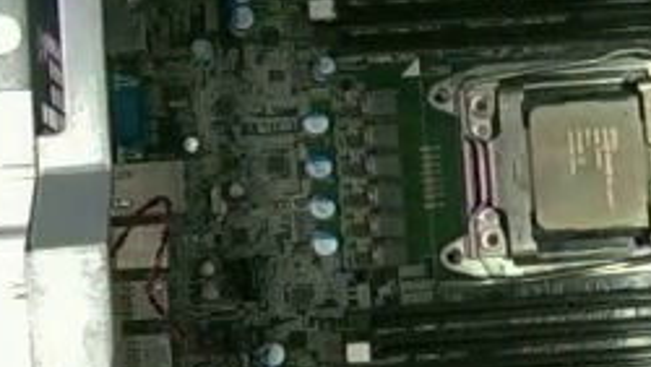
The true width of the silver processor chip near (592, 157) is 4.1 centimeters.
